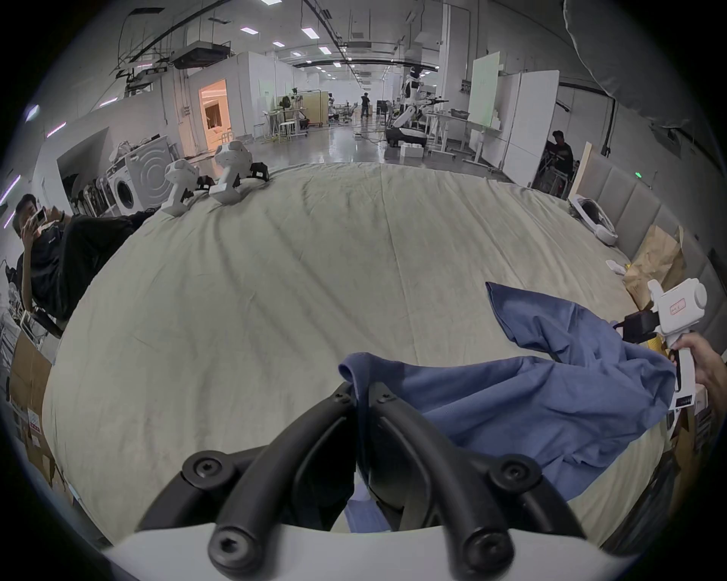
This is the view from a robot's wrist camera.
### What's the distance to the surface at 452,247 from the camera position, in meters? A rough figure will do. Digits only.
0.36

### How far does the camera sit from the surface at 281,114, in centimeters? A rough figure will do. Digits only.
419

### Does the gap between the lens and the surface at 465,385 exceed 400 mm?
no

